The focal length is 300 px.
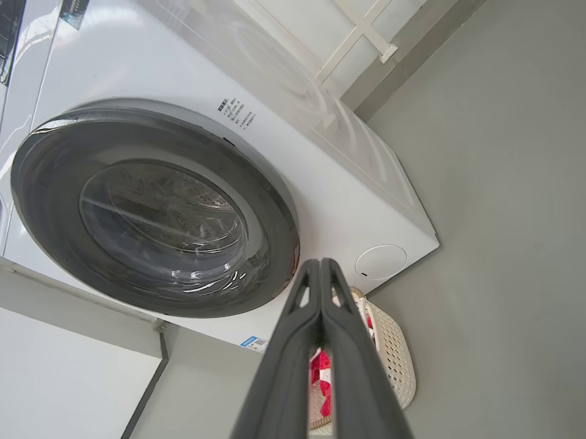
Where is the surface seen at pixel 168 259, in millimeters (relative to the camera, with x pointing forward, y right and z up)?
(671, -275, -89)

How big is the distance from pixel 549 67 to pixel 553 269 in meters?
0.471

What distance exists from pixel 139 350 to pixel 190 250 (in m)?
1.556

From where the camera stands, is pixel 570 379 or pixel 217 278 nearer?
pixel 570 379

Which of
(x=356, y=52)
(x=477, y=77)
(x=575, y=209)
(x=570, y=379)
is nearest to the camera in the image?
(x=570, y=379)

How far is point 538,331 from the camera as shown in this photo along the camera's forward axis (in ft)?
1.293

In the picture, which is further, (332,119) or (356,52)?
(356,52)

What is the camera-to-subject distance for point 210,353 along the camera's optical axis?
1.393m

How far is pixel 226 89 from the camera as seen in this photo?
0.427 meters

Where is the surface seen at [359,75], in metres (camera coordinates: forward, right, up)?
(1.309, 0.284, 0.614)

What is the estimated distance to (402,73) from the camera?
113.1 centimetres

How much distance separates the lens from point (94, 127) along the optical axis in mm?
421

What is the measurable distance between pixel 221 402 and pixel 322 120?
3.406 ft

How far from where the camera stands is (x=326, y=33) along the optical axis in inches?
47.60

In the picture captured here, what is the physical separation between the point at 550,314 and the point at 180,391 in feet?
5.291

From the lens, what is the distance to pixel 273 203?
1.601 ft

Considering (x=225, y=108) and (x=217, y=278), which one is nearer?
(x=225, y=108)

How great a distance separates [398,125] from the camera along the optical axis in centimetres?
101.7

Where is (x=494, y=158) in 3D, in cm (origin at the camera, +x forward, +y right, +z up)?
(62.2, 42.8, 13.2)

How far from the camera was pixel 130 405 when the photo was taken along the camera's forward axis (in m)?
1.816

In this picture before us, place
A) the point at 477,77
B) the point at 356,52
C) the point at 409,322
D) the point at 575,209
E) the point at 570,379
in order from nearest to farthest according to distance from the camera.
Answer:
the point at 570,379 → the point at 575,209 → the point at 409,322 → the point at 477,77 → the point at 356,52

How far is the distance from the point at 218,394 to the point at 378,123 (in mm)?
1203

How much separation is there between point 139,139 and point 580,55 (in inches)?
32.59
